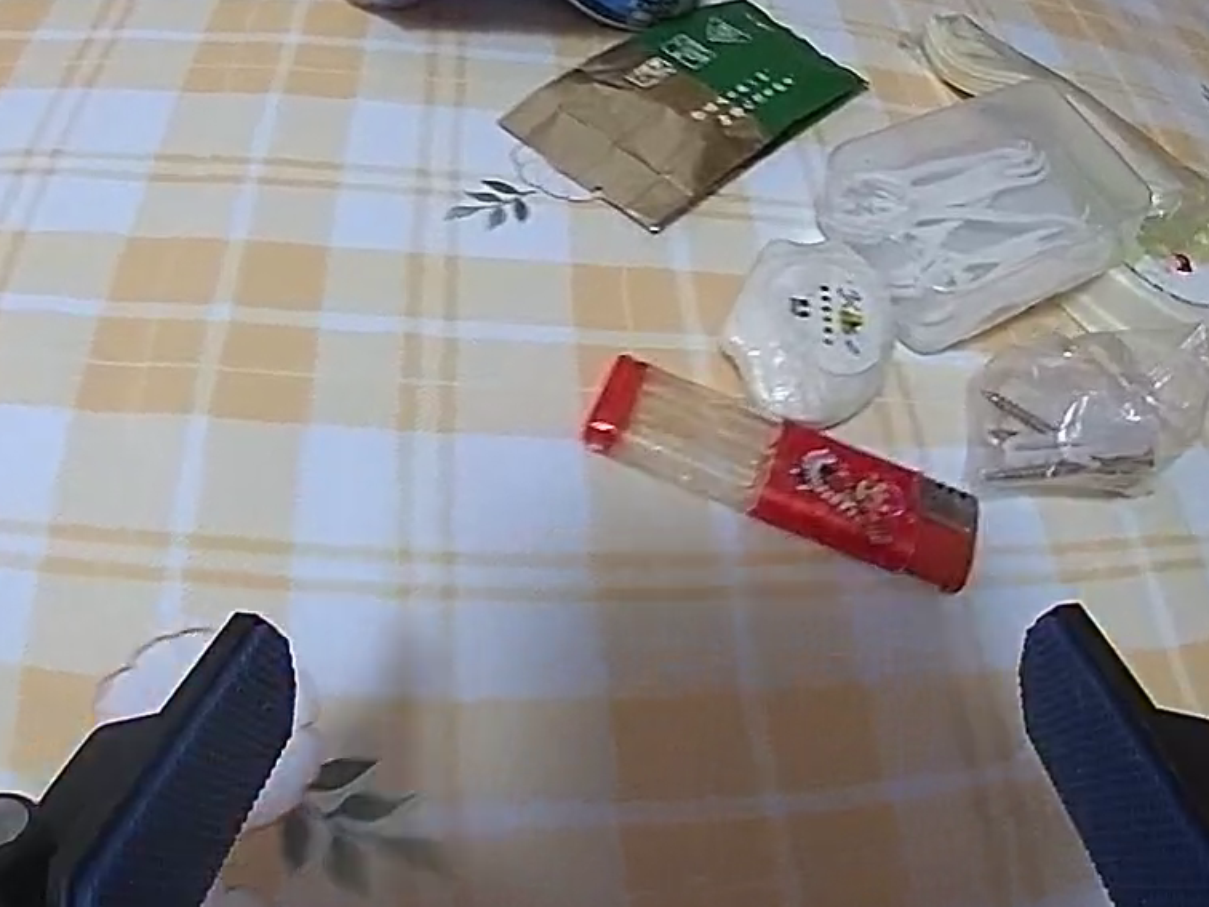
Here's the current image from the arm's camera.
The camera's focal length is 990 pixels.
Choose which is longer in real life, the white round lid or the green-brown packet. the green-brown packet
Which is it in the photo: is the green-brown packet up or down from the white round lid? up
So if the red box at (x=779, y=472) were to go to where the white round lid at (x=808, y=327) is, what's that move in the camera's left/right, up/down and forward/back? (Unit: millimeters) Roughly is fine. right 8 millimetres / up 29 millimetres / forward 18 millimetres
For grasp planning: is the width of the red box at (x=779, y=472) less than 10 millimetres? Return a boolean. false
